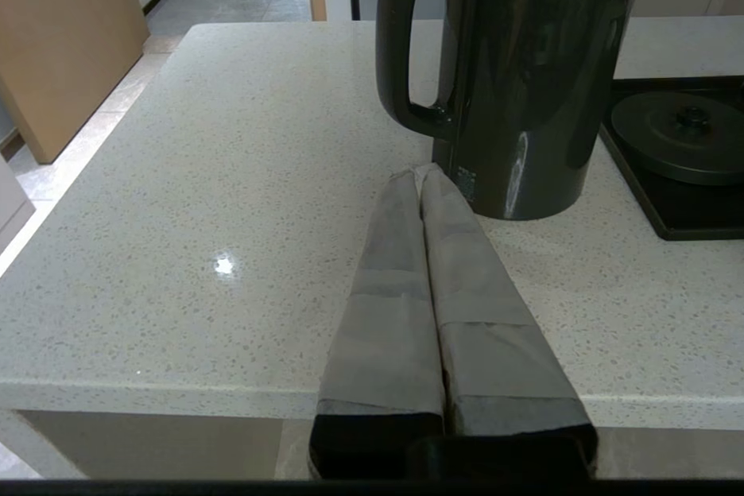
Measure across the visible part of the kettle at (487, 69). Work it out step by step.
True size ≈ 17.3 cm
Edges: (375, 67), (613, 72)
Size in the image = sqrt((613 - 375)^2 + (72 - 67)^2) = 238 px
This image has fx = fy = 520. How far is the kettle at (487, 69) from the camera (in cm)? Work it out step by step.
Depth = focal length * true size / size in the image = 520 * 17.3 / 238 = 37.8 cm
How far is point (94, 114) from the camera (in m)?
2.592
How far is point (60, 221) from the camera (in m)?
0.482
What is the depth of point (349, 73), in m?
0.677
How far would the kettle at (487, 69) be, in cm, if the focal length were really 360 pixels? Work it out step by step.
Depth = focal length * true size / size in the image = 360 * 17.3 / 238 = 26.2 cm
